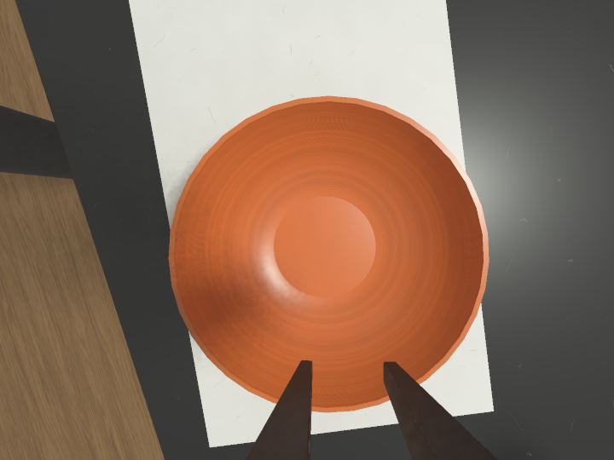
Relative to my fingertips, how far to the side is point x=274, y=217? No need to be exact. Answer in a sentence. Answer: My estimate is 4 cm to the left.
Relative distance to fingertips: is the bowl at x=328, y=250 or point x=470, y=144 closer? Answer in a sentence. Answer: I'd say the bowl at x=328, y=250.
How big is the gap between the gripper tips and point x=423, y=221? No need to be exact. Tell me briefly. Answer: Close to 15 cm.
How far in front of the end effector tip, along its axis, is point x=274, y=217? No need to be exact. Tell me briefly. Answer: Looks like 14 cm.
